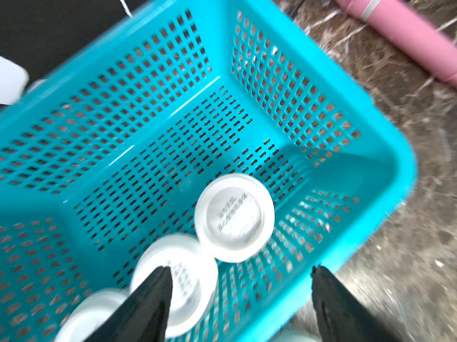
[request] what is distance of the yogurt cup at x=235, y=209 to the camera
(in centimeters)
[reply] 17.8 cm
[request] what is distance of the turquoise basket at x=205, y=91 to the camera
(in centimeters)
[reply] 27.6 cm
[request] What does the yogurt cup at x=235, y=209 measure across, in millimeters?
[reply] 68 mm
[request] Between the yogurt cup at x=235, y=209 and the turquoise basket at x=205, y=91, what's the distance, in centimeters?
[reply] 17.5 cm
